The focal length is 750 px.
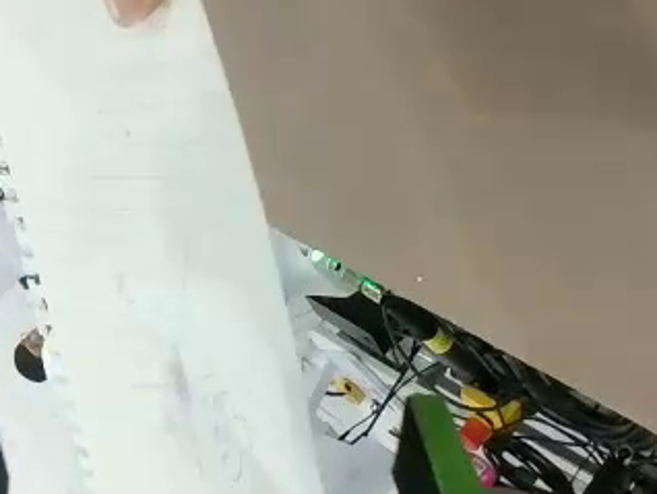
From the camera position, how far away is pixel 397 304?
808 mm

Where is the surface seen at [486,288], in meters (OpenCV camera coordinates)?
(0.097, 0.025, 0.454)

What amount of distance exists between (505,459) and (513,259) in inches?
27.39

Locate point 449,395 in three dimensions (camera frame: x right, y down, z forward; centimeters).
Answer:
(17.3, 21.1, 104.8)

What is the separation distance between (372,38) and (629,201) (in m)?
0.135

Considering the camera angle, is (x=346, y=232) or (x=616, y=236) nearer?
(x=616, y=236)

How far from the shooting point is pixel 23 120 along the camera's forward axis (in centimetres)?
17.2

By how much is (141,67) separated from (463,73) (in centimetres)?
18.7

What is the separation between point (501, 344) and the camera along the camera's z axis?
19.88 inches

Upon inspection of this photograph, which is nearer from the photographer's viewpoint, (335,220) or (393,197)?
(393,197)

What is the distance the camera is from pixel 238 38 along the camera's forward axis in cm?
42.8

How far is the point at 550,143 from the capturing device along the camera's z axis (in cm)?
30.0

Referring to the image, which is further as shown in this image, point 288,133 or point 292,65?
point 288,133

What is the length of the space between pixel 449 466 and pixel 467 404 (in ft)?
2.973

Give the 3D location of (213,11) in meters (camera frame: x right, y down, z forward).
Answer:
(-0.066, -0.138, 0.423)

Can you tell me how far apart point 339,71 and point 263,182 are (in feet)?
0.773

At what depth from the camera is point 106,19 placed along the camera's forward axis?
147mm

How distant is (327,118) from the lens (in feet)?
1.413

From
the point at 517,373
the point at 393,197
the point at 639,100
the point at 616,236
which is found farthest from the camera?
the point at 517,373

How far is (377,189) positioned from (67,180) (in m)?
0.303

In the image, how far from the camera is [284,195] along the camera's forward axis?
0.589 meters

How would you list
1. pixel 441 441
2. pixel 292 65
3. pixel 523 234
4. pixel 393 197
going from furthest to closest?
pixel 393 197 → pixel 292 65 → pixel 523 234 → pixel 441 441

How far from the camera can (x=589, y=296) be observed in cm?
37.0
